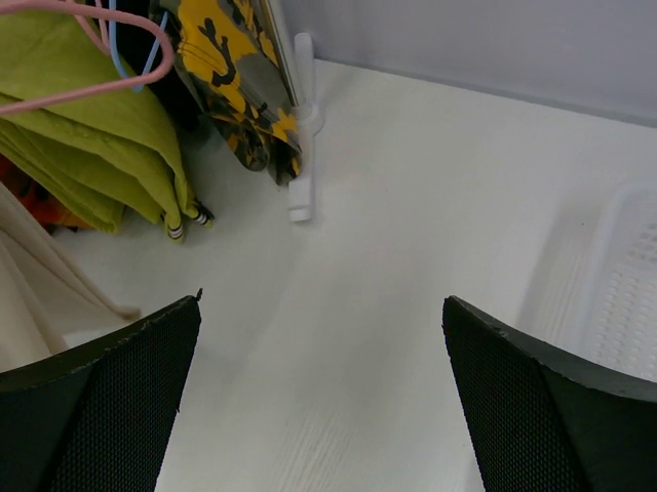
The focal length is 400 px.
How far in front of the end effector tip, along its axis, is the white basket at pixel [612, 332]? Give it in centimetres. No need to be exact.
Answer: 11cm
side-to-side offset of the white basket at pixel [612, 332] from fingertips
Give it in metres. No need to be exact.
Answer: Right by 0.29m
